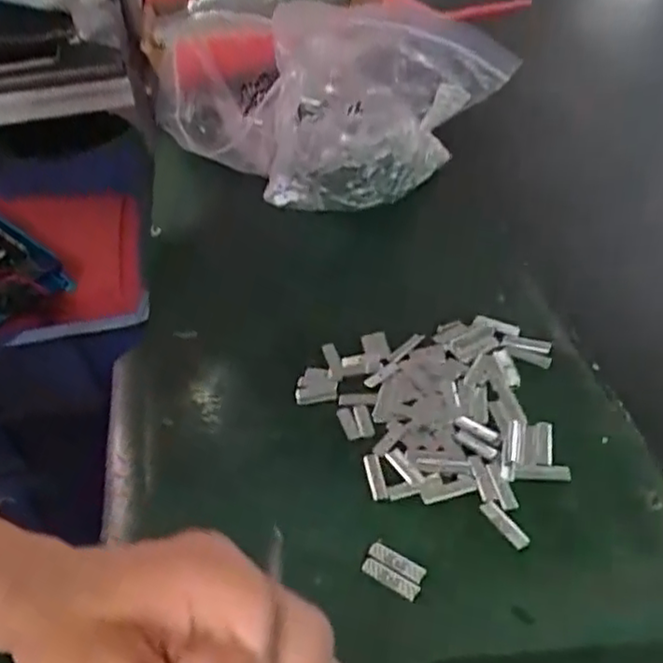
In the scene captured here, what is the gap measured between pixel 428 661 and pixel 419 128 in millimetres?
358

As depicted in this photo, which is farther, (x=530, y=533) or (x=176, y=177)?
(x=176, y=177)

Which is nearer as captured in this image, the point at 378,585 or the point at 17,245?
the point at 378,585

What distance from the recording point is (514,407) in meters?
0.41

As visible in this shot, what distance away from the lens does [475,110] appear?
20.86 inches

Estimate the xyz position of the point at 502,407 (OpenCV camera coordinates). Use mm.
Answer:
(103, 46, 406)

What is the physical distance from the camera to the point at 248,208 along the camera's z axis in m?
0.62

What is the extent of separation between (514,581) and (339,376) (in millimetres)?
165

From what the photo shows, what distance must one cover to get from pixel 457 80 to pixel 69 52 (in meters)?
0.58

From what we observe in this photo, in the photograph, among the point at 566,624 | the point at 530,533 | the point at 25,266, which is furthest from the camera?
the point at 25,266

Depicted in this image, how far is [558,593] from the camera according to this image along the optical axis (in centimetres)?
31.4

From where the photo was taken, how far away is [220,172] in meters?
0.62

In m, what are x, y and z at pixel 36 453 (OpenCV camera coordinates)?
(-0.311, 0.129, 0.716)

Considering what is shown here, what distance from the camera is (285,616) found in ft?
0.63

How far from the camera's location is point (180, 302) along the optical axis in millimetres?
497

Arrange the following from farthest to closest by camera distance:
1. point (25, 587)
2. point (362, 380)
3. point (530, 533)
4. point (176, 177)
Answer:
point (176, 177) → point (362, 380) → point (530, 533) → point (25, 587)

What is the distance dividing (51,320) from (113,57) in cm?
33.9

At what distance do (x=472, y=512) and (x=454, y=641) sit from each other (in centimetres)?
7.1

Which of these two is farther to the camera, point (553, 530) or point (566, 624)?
point (553, 530)

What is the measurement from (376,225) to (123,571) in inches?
17.35

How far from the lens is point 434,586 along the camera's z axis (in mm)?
324

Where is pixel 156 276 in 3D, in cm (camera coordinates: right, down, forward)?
(-13.4, -4.2, 52.4)

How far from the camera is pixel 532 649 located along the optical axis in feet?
0.98
